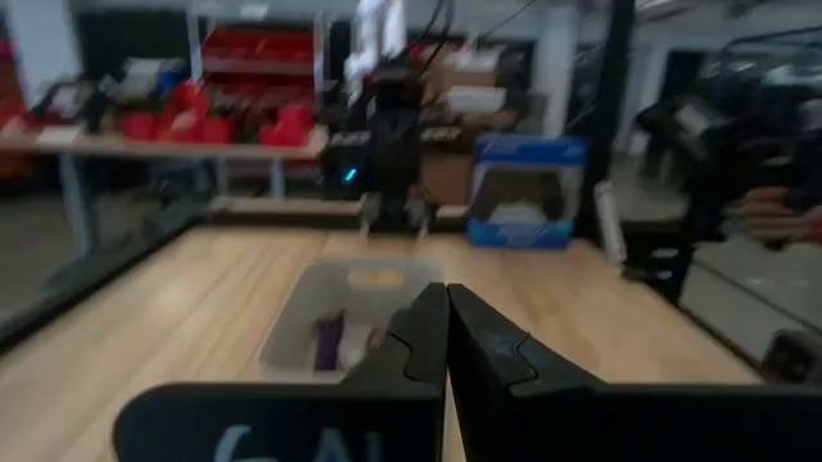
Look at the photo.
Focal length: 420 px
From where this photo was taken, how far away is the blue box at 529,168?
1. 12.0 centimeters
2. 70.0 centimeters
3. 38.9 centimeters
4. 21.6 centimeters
2. 70.0 centimeters
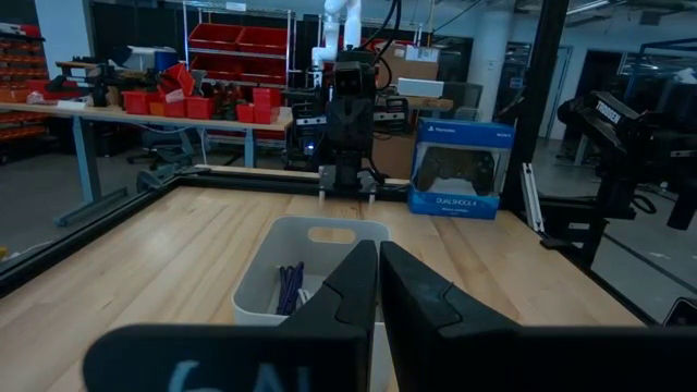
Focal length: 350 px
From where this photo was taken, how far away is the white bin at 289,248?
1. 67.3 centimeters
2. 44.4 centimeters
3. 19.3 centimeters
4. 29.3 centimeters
2. 44.4 centimeters
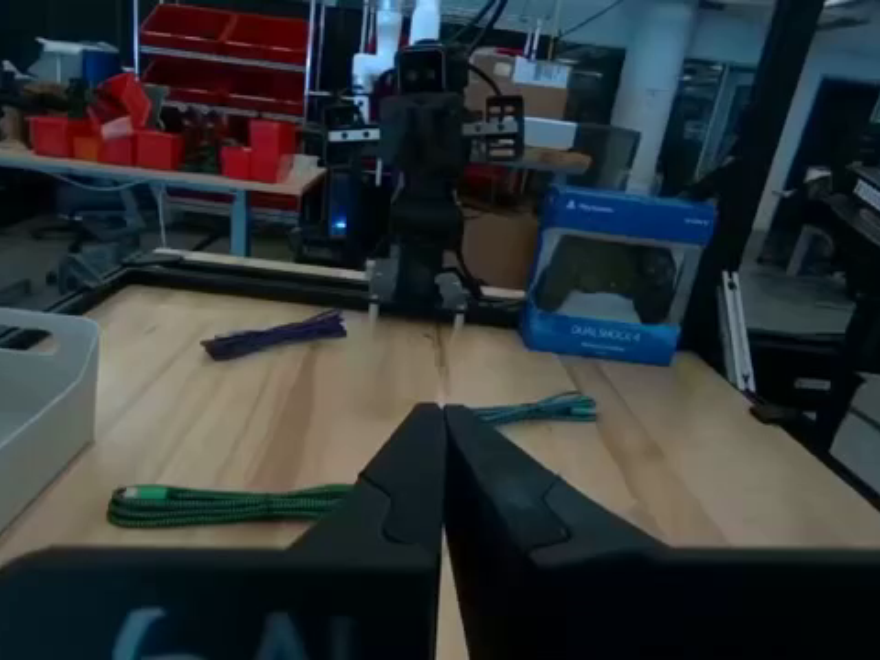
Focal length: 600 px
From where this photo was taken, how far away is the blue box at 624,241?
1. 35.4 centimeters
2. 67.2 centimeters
2. 67.2 centimeters
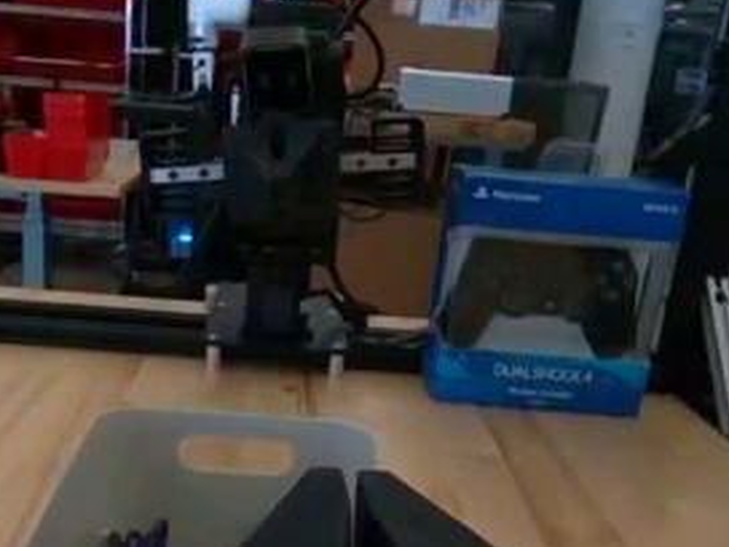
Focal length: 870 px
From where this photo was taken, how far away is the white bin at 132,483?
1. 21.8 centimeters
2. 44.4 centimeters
2. 44.4 centimeters
